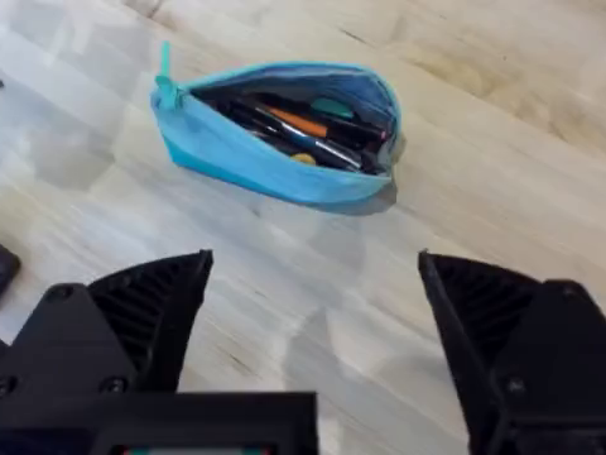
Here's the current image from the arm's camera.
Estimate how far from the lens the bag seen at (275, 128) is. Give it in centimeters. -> around 42.7 cm
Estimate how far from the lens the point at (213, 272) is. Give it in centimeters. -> around 44.9 cm
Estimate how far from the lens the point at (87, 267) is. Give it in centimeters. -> around 46.8 cm
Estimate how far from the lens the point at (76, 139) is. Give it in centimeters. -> around 49.9 cm
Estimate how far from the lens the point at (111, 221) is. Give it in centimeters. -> around 47.4 cm
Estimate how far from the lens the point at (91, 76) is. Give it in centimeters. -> around 51.2 cm
